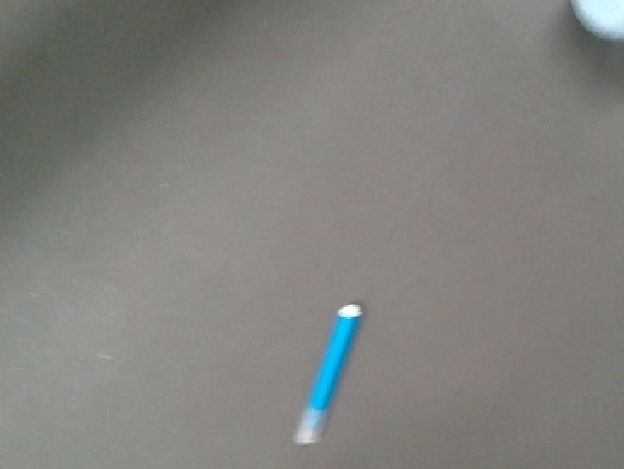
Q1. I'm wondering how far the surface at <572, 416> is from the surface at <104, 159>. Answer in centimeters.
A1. roughly 45.9 cm

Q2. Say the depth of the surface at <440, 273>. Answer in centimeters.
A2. roughly 55.0 cm

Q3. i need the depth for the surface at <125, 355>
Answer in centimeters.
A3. roughly 61.4 cm

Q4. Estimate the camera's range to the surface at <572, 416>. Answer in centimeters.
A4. roughly 54.6 cm

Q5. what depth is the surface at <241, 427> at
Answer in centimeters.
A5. roughly 60.4 cm

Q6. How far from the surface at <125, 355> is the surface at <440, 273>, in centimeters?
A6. roughly 29.2 cm

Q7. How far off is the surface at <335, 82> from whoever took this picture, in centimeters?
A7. roughly 54.4 cm

